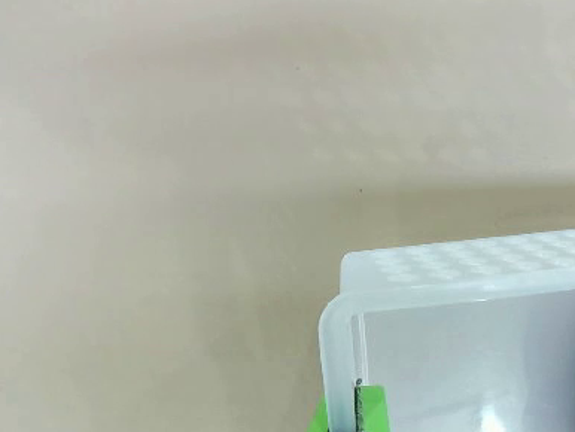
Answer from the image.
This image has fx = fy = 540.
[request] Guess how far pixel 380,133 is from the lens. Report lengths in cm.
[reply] Around 20.2 centimetres
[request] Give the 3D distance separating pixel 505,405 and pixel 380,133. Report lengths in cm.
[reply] Around 12.9 centimetres
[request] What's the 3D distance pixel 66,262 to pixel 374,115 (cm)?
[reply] Around 14.7 centimetres
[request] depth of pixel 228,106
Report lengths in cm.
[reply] Around 20.6 centimetres
